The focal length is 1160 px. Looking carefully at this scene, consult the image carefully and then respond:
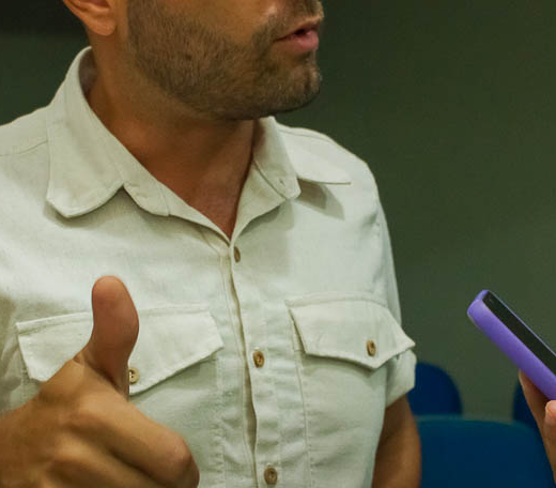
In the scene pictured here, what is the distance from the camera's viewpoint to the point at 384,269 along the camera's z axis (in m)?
1.53

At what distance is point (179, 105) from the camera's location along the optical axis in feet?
4.28

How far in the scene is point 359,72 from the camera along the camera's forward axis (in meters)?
5.39

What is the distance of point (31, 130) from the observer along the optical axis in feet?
4.35

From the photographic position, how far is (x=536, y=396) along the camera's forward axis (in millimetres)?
1144

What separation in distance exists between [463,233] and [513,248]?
1.05 feet

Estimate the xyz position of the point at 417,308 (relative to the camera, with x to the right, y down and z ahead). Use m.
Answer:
(0.60, 0.28, 5.05)

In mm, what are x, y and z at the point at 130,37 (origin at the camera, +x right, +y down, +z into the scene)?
(-168, -236, 1322)

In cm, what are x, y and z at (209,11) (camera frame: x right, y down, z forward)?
(-8, -25, 127)

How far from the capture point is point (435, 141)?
193 inches

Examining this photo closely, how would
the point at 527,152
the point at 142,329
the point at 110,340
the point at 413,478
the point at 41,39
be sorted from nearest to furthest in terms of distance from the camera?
the point at 110,340 < the point at 142,329 < the point at 413,478 < the point at 527,152 < the point at 41,39

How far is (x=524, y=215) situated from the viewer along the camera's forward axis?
443cm

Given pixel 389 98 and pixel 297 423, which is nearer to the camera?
pixel 297 423

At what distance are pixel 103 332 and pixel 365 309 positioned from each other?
0.64 metres

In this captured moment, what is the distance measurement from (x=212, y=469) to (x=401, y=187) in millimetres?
3963

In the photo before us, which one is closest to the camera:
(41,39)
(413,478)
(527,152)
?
(413,478)

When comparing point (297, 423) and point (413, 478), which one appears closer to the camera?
point (297, 423)

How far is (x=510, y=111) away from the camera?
4.48 metres

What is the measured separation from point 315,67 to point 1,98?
5.11 m

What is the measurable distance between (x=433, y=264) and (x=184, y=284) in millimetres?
3745

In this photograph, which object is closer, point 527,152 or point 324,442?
point 324,442

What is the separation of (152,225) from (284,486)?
0.32 metres

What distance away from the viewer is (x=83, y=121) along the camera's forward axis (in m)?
1.32
